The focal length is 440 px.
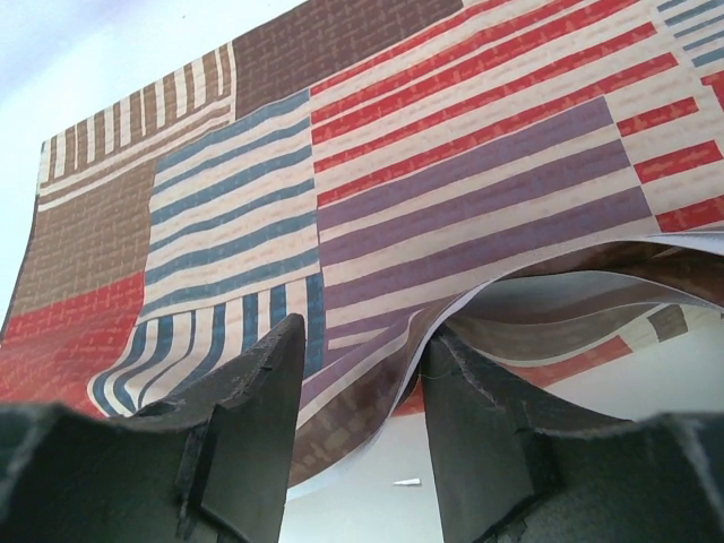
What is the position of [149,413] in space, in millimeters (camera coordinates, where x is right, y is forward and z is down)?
(-35, 72, 23)

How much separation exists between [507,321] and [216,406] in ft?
0.409

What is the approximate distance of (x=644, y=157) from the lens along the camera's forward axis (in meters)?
0.202

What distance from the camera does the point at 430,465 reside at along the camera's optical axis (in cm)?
19.9

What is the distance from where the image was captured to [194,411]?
72 millimetres

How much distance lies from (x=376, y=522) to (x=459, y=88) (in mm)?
238

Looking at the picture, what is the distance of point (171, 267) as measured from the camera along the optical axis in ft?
1.061

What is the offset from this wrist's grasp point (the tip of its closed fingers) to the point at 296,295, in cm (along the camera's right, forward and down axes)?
(-3.9, 11.4, -0.2)

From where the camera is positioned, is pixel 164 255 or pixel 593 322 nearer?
pixel 593 322

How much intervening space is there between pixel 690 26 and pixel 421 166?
145 mm

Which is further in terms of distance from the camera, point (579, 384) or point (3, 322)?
point (3, 322)

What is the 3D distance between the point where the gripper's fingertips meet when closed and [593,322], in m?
0.092

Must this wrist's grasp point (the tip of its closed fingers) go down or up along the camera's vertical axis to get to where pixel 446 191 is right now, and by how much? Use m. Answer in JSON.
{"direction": "up", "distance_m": 0.060}

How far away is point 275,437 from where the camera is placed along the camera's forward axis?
0.314ft

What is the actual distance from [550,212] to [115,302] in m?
0.313

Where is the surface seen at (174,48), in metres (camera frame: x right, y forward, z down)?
(-0.190, 0.437, -0.223)

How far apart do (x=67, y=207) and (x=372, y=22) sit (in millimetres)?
332

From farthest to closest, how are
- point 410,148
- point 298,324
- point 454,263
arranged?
point 410,148 > point 454,263 > point 298,324

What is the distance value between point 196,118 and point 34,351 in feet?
0.765

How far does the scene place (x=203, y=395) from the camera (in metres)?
0.081

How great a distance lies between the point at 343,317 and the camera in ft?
0.804

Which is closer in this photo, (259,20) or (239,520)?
(239,520)

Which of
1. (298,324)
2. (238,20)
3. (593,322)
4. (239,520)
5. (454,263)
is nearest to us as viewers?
(239,520)

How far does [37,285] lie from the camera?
39.8 cm

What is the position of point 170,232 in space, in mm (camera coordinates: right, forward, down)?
(-150, 338, -30)

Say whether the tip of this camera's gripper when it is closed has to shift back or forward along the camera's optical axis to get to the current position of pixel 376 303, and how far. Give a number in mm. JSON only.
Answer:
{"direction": "forward", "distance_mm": 89}

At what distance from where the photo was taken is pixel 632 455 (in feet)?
0.122
